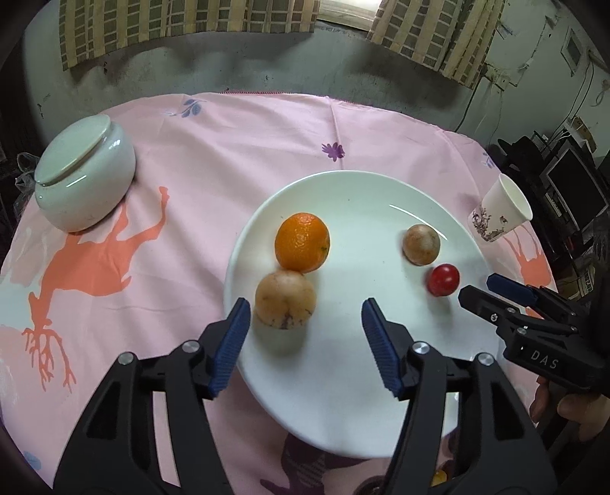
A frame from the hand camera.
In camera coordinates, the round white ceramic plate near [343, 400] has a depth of 5.6 inches.
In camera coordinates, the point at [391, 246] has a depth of 8.8 inches.
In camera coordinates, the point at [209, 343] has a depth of 3.1 inches.
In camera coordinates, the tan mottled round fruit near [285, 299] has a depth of 5.6 inches.
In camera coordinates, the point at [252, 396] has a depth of 5.3 inches.
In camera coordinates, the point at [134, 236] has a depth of 7.1 inches.
